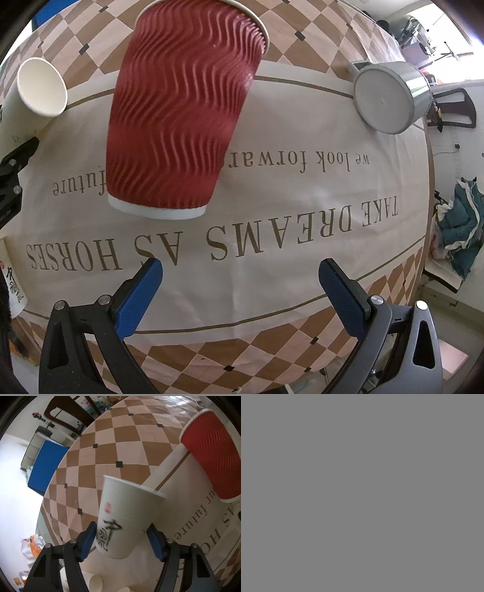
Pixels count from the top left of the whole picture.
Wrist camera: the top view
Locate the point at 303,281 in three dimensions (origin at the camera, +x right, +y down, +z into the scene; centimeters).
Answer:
(6.4, 7.6, 17.0)

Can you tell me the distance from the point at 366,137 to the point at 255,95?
0.140m

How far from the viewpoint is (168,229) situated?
0.439ft

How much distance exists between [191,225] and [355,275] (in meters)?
0.202

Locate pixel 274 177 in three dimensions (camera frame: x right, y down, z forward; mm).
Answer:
(28, -24, 149)

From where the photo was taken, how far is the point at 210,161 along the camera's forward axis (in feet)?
0.280

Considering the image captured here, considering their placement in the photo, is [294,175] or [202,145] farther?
[294,175]

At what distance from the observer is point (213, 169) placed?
0.091 metres

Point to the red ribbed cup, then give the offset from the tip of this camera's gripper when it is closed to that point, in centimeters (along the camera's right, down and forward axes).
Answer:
(184,112), offset (-2.4, -7.5, -6.2)

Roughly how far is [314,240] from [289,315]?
87mm

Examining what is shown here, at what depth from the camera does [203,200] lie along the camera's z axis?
0.093 m

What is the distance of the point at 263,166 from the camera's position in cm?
14.6

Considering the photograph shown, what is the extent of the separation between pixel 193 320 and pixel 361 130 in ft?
0.878

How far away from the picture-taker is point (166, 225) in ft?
0.437

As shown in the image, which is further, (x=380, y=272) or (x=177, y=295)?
(x=380, y=272)

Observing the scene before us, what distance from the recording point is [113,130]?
0.066 m

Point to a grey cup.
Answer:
(390, 97)

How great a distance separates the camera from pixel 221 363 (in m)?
0.163

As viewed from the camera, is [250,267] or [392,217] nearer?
[250,267]
